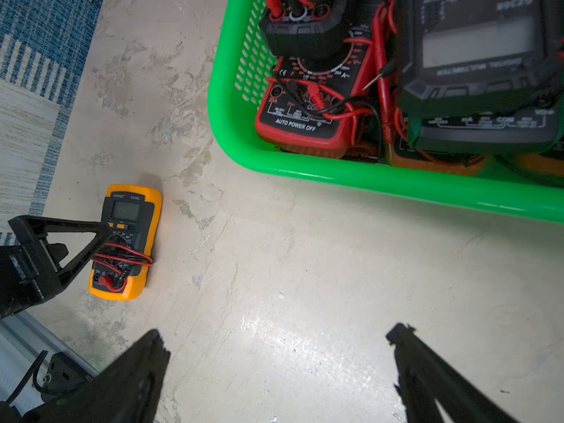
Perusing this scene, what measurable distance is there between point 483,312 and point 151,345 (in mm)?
257

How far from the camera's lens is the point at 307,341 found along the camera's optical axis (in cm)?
25.6

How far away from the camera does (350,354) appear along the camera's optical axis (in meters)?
0.240

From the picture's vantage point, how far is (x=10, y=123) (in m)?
0.422

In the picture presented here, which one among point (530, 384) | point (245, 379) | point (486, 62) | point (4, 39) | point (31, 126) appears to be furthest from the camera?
point (31, 126)

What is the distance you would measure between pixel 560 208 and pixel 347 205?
0.151 m

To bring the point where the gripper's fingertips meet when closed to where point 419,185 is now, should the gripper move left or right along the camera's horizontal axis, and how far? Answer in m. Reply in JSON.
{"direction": "right", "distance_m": 0.087}

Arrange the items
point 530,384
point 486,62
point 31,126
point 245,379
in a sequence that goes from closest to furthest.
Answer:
point 486,62
point 530,384
point 245,379
point 31,126

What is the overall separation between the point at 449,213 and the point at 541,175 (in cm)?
6.5

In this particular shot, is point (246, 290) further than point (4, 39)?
No

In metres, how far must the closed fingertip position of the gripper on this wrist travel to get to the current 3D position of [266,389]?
0.217

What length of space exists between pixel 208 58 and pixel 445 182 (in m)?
0.345

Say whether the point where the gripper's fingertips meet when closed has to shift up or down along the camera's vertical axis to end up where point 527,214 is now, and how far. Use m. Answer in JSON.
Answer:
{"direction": "up", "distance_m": 0.048}

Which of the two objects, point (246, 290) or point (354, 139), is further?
point (246, 290)

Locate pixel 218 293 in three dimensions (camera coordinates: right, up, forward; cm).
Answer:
(-8.0, -9.6, 29.8)

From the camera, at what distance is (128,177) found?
0.374 meters

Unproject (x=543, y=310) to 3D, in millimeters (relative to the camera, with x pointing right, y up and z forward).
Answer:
(212, -75, 197)

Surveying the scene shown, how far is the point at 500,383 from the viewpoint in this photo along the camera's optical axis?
20.1cm

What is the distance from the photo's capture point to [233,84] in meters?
0.215

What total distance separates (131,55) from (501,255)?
1.862 feet

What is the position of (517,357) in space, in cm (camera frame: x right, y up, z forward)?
(19.4, -11.2, 19.9)

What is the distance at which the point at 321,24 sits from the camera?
0.166 m

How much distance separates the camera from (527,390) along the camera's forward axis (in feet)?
0.640

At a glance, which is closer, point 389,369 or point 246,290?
point 389,369

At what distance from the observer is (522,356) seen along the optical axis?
0.650 feet

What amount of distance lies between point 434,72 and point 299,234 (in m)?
0.183

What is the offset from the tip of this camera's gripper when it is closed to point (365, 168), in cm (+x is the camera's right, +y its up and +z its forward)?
(5.8, 7.7, 6.8)
